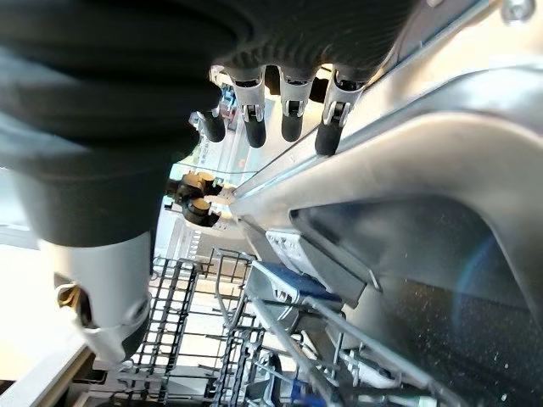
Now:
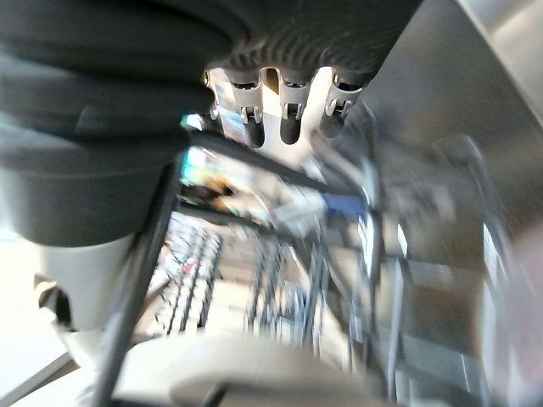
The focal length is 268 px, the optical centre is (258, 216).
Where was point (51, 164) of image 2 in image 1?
on the gripper
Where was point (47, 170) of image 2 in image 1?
on the gripper
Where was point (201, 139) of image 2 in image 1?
on the gripper
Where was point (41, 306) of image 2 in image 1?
on the gripper
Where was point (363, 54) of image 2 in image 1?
on the gripper
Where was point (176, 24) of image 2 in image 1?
on the gripper
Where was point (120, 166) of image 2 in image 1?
on the gripper
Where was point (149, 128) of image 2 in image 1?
on the gripper
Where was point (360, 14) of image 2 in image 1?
on the gripper
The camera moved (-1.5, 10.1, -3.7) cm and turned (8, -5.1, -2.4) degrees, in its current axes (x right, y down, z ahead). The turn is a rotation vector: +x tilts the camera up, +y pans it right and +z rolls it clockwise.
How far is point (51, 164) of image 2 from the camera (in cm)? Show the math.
In image 1: it moves with the camera, so can't triangulate
Depth by eye ~ 5.0 cm
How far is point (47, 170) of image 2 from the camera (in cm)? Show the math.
In image 1: it moves with the camera, so can't triangulate
Depth by eye ~ 5.0 cm
